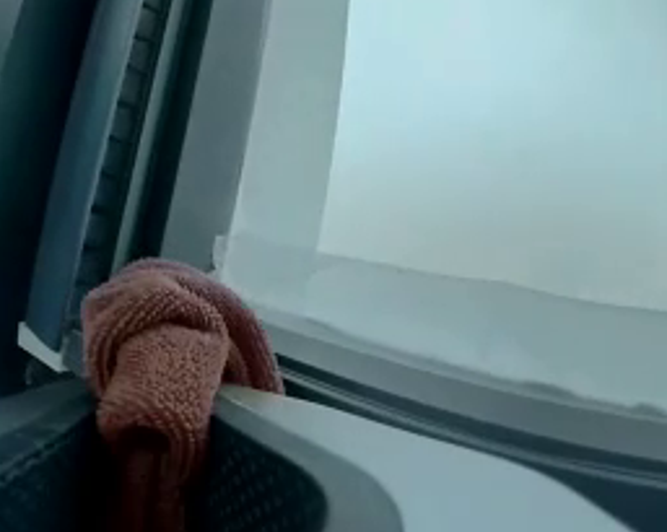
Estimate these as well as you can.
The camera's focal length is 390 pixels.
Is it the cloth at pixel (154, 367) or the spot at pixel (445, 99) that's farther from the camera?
Looks like the spot at pixel (445, 99).

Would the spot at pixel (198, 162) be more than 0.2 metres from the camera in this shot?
Nope

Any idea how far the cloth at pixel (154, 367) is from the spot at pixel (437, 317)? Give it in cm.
Looks like 12.6 centimetres.

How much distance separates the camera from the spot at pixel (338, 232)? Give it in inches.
It's roughly 7.4 inches from the lens.

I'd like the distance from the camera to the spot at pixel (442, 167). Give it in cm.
About 17.7 centimetres.

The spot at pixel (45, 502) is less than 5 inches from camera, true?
Yep

